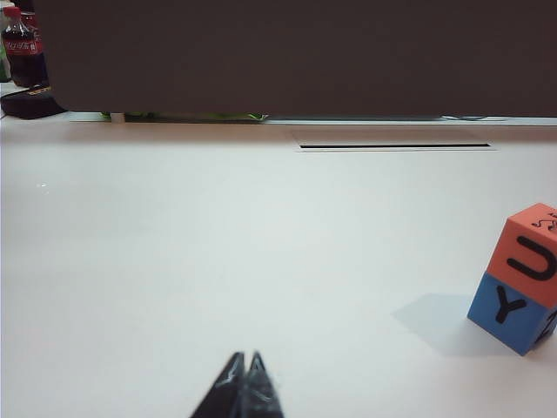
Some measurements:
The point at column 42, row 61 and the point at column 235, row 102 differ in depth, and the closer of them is the point at column 235, row 102.
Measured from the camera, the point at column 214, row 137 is 69.3 centimetres away.
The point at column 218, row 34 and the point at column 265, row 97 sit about 13.3 centimetres from each other.
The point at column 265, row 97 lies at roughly 73.1 centimetres from the camera.
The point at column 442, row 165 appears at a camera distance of 64.9 centimetres.
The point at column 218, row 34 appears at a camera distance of 65.9 centimetres.
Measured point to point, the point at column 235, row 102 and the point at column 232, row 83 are 3.5 centimetres apart.
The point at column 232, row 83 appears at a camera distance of 70.7 centimetres.
